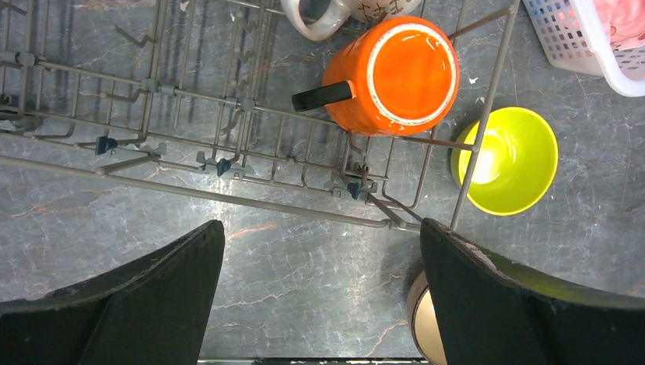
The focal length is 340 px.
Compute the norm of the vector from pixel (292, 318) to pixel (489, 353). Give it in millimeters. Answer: Estimated: 343 millimeters.
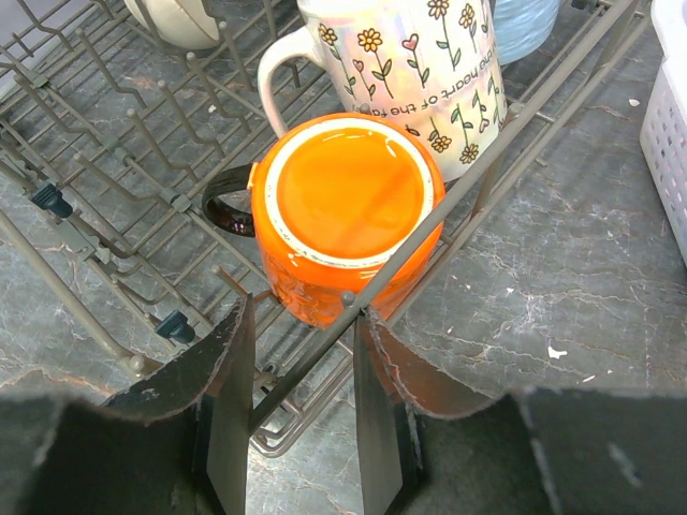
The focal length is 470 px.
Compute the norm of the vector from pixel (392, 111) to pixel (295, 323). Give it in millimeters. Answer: Estimated: 149 millimeters.
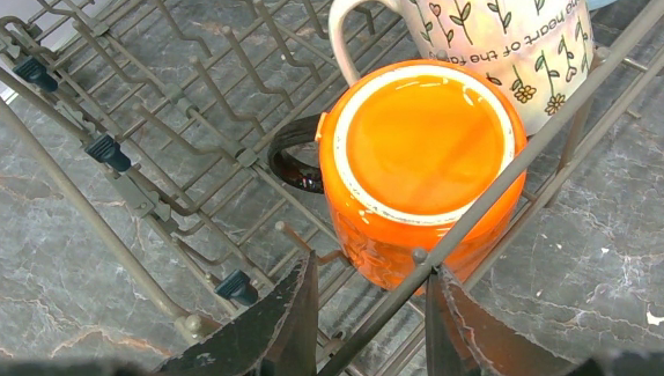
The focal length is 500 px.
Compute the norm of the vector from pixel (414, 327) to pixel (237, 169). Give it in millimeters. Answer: Estimated: 168 millimeters.
